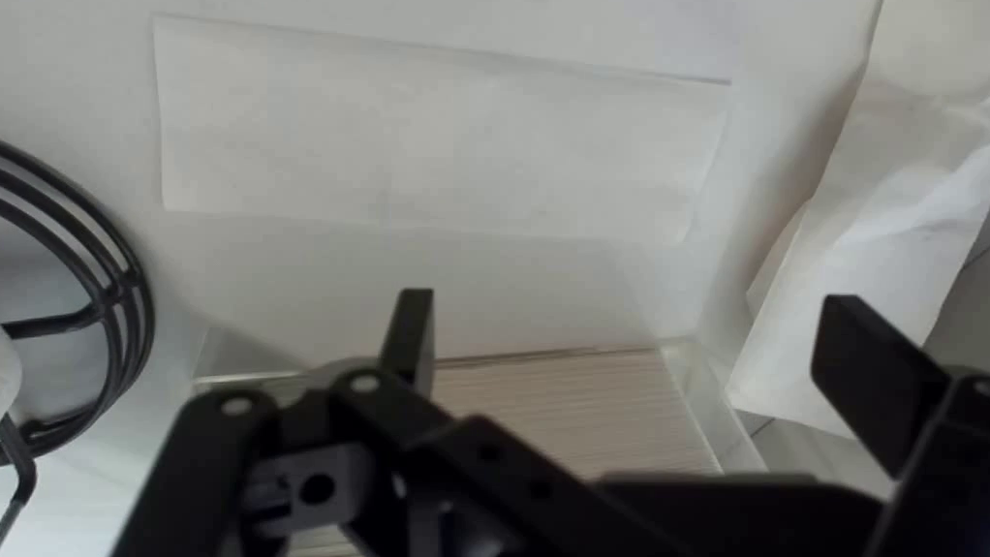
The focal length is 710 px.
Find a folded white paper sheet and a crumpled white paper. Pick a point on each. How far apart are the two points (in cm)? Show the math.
Folded white paper sheet: at (435, 137), depth: about 30.6 cm
Crumpled white paper: at (920, 154), depth: about 30.1 cm
Difference across the image: about 20.6 cm
Depth difference = 30.6 - 30.1 = 0.5 cm
Distance = sqrt(difference across the image^2 + depth difference^2) = sqrt(20.6^2 + 0.5^2) = 20.6 cm
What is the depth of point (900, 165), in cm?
30.4
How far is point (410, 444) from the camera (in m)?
0.095
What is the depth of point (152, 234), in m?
0.315
